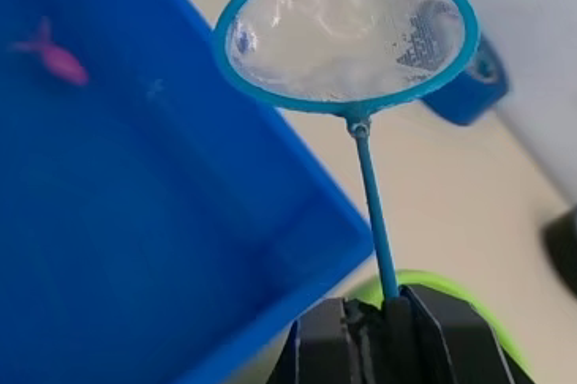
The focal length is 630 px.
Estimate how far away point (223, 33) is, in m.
0.188
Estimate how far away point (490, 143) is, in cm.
61.0
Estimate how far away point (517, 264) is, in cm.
53.8
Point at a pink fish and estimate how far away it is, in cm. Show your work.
Location: (59, 60)
Opposite edges: (33, 37), (75, 85)
Span in pixels = √((75 − 33)² + (85 − 37)²) = 64 px
Physical span ≈ 3.2 cm
Distance = focal length × physical span ÷ span in pixels = 630 × 3.2 ÷ 64 = 31.5 cm
